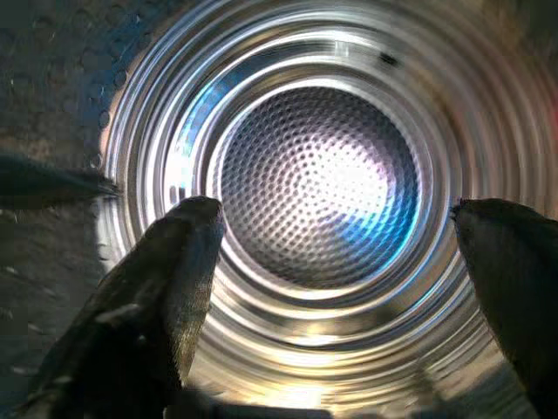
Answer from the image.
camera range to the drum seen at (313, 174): 51.4 centimetres
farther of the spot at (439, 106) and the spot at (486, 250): The spot at (439, 106)
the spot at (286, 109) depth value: 50.9 centimetres
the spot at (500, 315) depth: 7.7 centimetres
